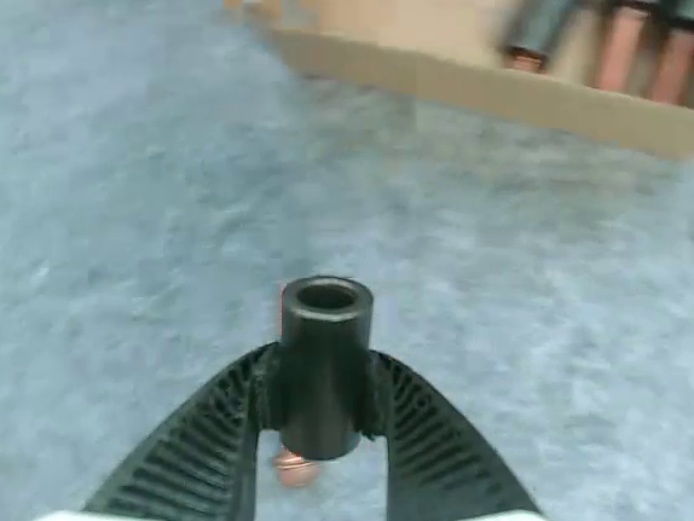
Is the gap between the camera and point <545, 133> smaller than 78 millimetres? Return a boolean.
false
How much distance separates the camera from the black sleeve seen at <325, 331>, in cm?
10.7 centimetres
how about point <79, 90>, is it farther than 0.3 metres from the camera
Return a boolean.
false
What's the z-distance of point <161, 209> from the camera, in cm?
22.5 centimetres
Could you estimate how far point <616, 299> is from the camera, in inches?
7.4 inches
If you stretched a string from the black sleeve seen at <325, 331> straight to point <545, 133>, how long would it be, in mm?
129 millimetres
